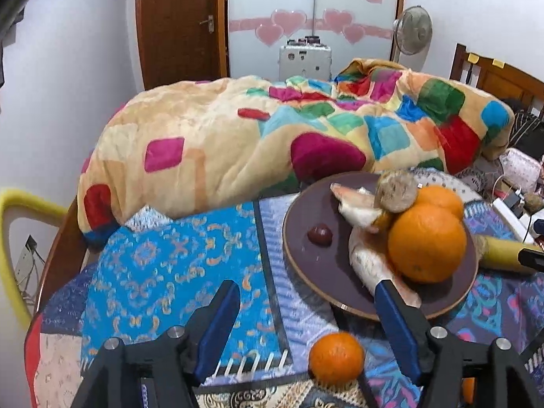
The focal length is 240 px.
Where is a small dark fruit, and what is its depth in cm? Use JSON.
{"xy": [320, 235], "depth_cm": 22.0}
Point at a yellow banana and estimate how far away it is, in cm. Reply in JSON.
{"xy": [503, 252], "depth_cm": 18.8}
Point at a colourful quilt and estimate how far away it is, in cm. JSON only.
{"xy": [229, 146], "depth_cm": 43.9}
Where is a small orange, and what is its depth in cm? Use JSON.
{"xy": [337, 357], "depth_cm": 13.0}
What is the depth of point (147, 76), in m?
1.712
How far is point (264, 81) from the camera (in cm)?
82.2
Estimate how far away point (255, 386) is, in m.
0.135
